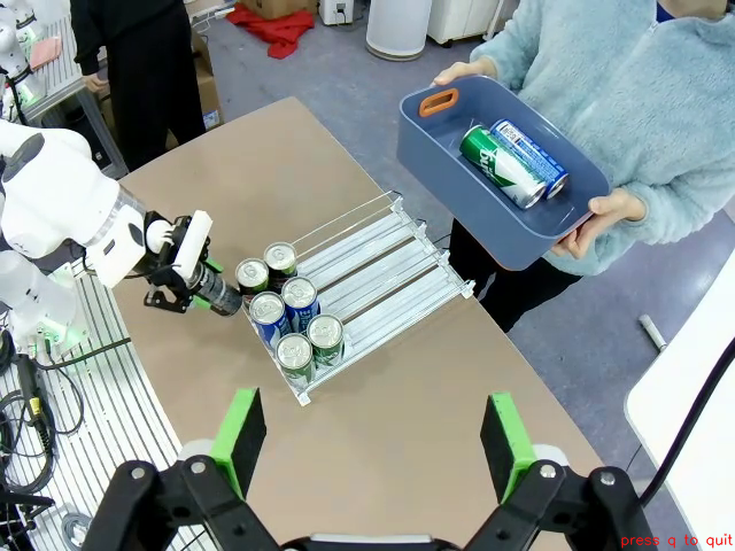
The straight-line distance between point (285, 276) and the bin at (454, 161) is 313 millimetres.
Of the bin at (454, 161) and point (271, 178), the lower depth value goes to the bin at (454, 161).
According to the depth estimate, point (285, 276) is 649 millimetres from the camera.
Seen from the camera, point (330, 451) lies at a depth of 639 millimetres.
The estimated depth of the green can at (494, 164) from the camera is 568 millimetres.
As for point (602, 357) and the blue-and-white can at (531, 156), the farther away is point (602, 357).
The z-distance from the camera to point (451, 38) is 2422 millimetres.
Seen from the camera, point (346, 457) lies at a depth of 636 millimetres.
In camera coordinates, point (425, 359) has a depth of 715 millimetres.
